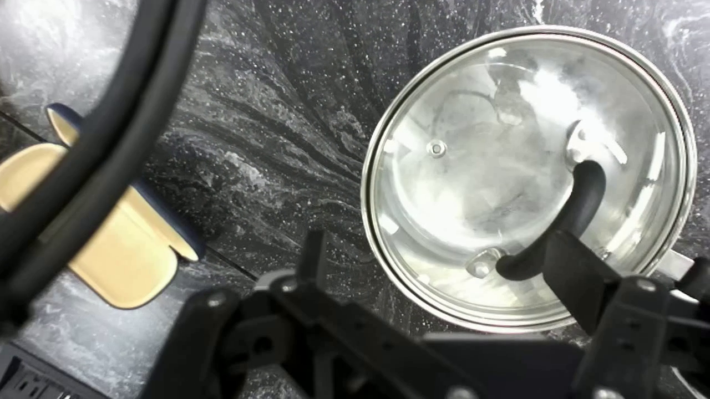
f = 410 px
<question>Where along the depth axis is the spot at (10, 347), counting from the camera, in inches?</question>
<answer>15.9 inches.</answer>
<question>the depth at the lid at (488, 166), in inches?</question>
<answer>That's 12.5 inches.</answer>
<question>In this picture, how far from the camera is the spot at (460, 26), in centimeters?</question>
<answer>I'd say 28.9 centimeters.</answer>
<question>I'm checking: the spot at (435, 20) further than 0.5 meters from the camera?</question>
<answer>nope</answer>
